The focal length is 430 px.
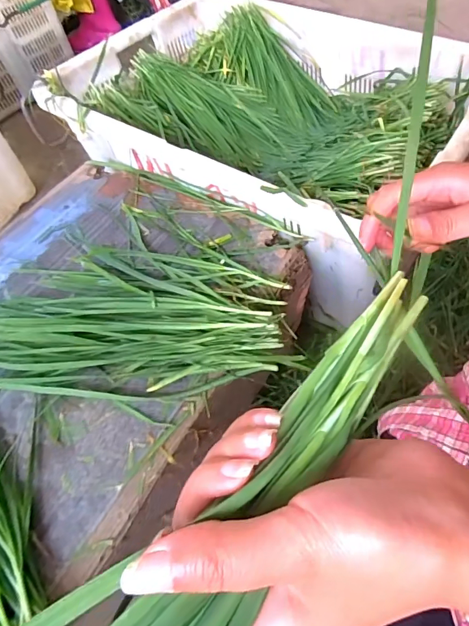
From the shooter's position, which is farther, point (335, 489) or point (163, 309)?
point (163, 309)

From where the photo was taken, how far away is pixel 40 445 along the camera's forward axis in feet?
1.573

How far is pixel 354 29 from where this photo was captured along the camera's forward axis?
0.709 m

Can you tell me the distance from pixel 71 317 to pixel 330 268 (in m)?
0.333

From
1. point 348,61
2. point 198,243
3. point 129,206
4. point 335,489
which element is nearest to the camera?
point 335,489

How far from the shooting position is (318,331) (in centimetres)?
77.9

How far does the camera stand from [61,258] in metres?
0.622

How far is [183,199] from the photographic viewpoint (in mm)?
629

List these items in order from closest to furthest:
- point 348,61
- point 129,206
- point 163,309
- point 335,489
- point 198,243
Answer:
1. point 335,489
2. point 163,309
3. point 198,243
4. point 129,206
5. point 348,61

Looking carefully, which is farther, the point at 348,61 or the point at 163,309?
the point at 348,61

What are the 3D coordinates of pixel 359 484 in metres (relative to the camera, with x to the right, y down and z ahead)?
(0.042, 0.053, 0.142)

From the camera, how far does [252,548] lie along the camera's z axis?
137 mm

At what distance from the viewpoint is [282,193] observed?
49.3 cm

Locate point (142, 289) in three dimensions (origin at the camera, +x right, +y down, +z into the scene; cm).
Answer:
(-10.5, -3.7, 55.3)

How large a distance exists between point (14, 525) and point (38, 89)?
63.1cm

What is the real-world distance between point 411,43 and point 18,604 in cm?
88.9

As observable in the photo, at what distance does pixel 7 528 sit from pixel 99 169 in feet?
1.652

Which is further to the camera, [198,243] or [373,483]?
[198,243]

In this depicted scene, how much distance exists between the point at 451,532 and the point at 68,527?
382mm

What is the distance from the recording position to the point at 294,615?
5.49 inches

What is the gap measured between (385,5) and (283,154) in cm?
124.9

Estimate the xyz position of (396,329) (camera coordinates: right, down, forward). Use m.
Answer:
(0.067, 0.006, 0.166)

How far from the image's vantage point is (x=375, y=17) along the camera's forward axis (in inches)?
56.39
